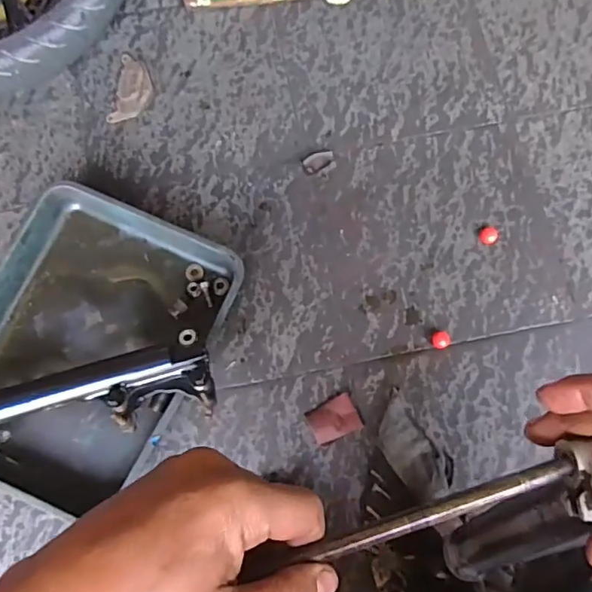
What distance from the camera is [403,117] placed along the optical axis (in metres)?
0.773

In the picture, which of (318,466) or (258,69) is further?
(258,69)

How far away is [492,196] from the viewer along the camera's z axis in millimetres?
731

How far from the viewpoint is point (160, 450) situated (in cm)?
64.4

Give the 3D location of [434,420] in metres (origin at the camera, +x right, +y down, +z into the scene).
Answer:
(0.169, 0.151, 0.644)

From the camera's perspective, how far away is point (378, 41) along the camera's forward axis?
81.2cm

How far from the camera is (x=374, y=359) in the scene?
26.47 inches

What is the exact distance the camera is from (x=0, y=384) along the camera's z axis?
2.197 feet

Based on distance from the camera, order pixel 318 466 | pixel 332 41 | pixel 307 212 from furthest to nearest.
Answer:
pixel 332 41 → pixel 307 212 → pixel 318 466

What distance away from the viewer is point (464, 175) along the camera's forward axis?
741mm

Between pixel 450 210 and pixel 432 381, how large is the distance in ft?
0.766

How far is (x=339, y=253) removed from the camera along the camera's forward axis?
0.718 metres

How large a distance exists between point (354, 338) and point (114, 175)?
15.69 inches

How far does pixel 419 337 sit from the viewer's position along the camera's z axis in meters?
0.678

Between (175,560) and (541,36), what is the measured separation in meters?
0.869

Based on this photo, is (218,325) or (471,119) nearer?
(218,325)

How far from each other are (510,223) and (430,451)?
32.1cm

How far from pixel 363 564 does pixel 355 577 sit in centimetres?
1.6

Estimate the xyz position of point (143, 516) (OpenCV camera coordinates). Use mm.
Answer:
(-59, 86, 211)

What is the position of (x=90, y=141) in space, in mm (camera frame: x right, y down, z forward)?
(-283, -213, 781)

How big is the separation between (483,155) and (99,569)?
27.70 inches

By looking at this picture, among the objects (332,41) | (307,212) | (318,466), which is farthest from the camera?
(332,41)

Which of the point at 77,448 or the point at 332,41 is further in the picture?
the point at 332,41
